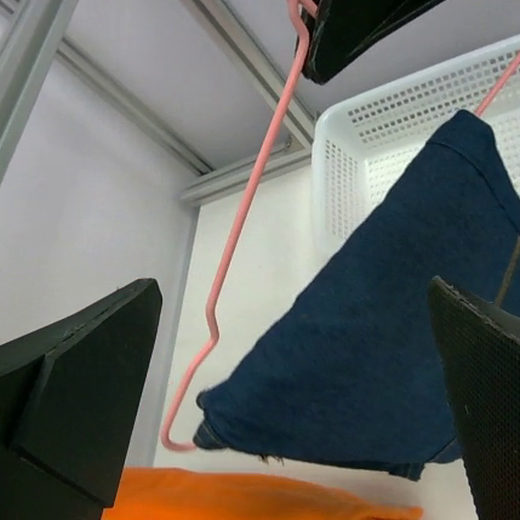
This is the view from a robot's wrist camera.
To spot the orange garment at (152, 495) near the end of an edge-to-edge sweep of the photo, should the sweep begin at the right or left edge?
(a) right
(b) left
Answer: a
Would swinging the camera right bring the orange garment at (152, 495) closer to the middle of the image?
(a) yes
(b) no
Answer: b
